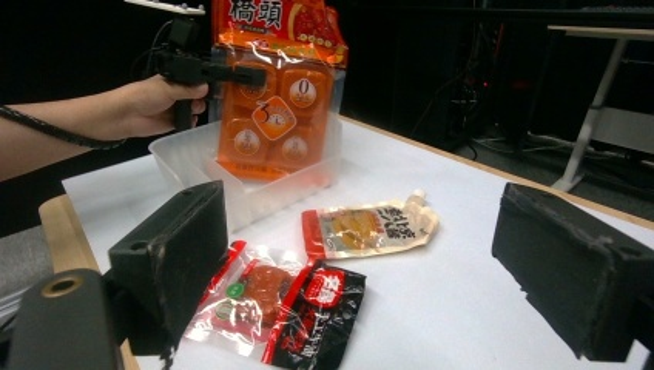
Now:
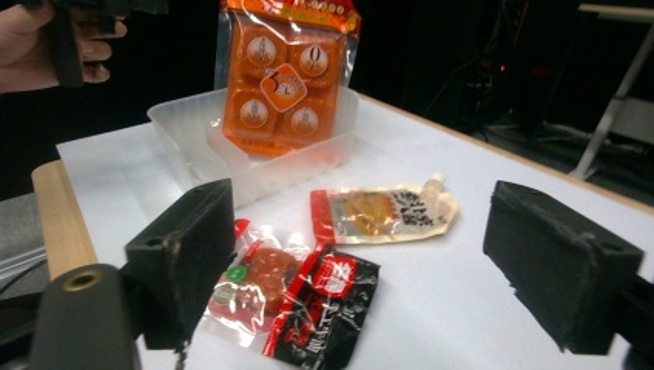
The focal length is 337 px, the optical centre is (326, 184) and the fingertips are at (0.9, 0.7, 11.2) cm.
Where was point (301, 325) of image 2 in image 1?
[295, 333]
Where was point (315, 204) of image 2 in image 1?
[306, 223]
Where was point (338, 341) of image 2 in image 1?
[330, 346]
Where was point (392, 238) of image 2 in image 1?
[378, 251]
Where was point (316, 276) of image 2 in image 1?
[309, 289]
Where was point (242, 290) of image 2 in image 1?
[242, 305]
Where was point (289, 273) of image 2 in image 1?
[283, 287]
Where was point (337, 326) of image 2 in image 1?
[328, 332]
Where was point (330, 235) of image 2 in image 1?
[321, 251]
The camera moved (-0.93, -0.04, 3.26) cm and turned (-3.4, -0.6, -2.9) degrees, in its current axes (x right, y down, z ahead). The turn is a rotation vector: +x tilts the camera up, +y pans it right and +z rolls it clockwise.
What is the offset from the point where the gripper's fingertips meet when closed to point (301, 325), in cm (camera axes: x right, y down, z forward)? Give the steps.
In image 1: (295, 333)
Lens distortion: small
With the camera's turn undone = (295, 333) rotated by (3.4, 0.6, 2.9) degrees = (292, 308)
Parallax in y = 308 - 325 = -17 px
Pixels from centre = 308 - 184 = 124 px
Depth = (focal length * move down - pixels from centre * move ahead) / parallax = (337 * (-0.04) - 124 * 3.26) / (-17) = (-13.48 - 404.24) / (-17) = -417.72 / (-17) = 24.6 cm
Right of the camera = (x - centre x) * depth / focal length = (301 - 326) * 24.6 / 337 = -1.8 cm
Down from the camera = (y - centre y) * depth / focal length = (325 - 184) * 24.6 / 337 = 10.3 cm
Offset = (right, down, depth) - fingertips = (-1.8, 10.3, 24.6) - (0.9, 0.7, 11.2) = (-2.7, 9.6, 13.4) cm
Between the fingers? no
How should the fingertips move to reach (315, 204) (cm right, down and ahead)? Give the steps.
In image 1: (306, 223)
Lens distortion: small
With the camera's turn undone = (306, 223) rotated by (3.4, 0.6, 2.9) degrees = (308, 202)
Parallax in x = 308 - 315 = -7 px, too small to triangulate
Depth ~ 36.8 cm
Right of the camera = (x - centre x) * depth / focal length = (315 - 326) * 36.8 / 337 = -1.2 cm
Down from the camera = (y - centre y) * depth / focal length = (204 - 184) * 36.8 / 337 = 2.2 cm
Offset = (right, down, depth) - fingertips = (-1.2, 2.2, 36.8) - (0.9, 0.7, 11.2) = (-2.1, 1.5, 25.6) cm
Between the fingers? no
